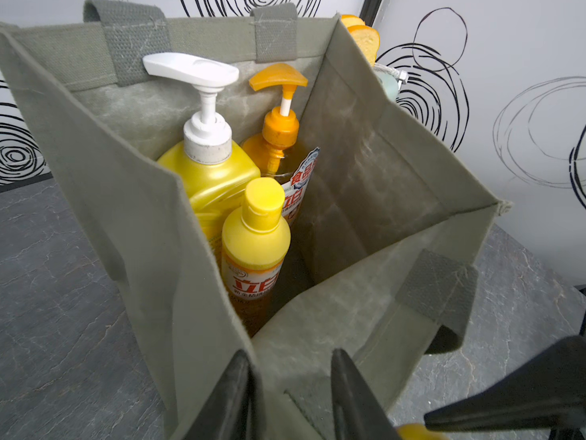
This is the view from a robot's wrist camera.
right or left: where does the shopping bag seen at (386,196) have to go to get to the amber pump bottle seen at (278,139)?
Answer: left
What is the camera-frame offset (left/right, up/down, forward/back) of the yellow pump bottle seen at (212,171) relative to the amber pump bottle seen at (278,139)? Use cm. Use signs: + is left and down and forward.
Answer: [+4.8, +3.6, -5.6]
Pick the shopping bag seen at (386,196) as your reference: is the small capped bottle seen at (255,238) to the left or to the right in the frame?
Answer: left
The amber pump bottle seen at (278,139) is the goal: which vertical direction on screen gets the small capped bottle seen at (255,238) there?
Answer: up
